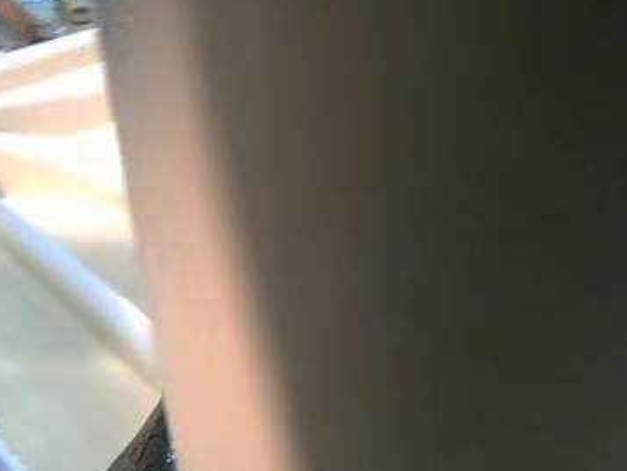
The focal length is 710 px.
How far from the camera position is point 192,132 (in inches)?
2.11

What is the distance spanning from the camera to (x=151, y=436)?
0.072m

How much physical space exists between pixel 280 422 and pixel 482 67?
0.032 metres

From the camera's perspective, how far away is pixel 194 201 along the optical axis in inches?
2.20

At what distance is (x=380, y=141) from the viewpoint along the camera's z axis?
49 mm

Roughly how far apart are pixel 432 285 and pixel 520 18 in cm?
1.9

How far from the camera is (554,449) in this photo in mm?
56

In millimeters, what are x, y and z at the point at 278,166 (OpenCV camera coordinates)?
(-2, -5, 51)

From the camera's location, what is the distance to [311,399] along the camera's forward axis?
5.7 cm

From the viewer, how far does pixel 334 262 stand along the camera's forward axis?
0.174 ft

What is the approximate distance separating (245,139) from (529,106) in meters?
0.020

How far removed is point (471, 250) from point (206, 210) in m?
0.020

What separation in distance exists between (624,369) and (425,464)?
0.017m

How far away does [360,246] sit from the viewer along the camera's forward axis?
52mm

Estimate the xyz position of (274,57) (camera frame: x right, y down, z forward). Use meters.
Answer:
(-0.003, -0.012, 0.049)

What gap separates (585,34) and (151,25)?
30 millimetres

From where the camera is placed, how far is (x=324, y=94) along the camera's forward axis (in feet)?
0.161

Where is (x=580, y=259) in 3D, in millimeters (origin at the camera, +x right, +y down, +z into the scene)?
(19, 2, 50)
